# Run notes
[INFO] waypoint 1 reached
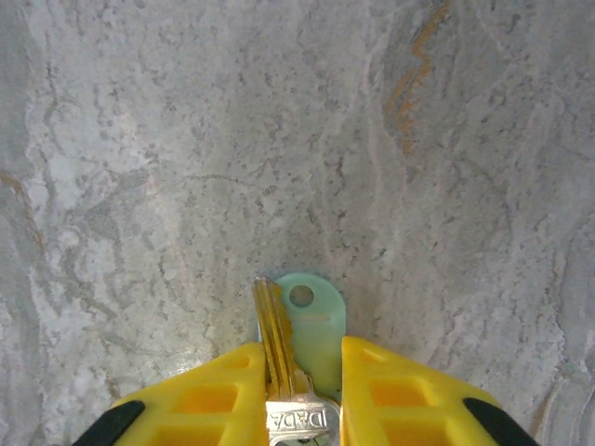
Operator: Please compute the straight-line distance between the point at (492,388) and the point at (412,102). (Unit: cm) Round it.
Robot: 8
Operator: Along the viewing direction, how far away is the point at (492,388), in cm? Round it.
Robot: 10
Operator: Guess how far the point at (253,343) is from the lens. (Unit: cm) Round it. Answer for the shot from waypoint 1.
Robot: 9
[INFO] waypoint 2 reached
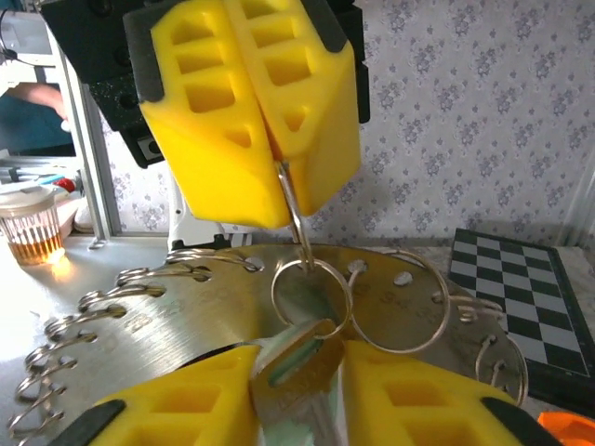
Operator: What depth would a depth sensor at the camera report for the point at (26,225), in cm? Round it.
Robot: 60
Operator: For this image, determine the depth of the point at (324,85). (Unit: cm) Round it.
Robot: 8
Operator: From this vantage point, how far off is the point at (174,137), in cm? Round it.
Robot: 8
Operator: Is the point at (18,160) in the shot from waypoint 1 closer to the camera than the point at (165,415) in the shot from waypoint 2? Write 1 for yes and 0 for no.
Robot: 0
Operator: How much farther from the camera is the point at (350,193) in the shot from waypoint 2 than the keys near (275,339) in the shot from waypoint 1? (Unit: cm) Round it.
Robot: 67
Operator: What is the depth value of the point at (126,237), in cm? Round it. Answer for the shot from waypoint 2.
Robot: 73
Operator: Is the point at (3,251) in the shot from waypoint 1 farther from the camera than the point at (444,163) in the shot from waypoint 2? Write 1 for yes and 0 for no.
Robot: 0
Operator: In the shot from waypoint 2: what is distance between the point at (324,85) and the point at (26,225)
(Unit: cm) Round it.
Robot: 69
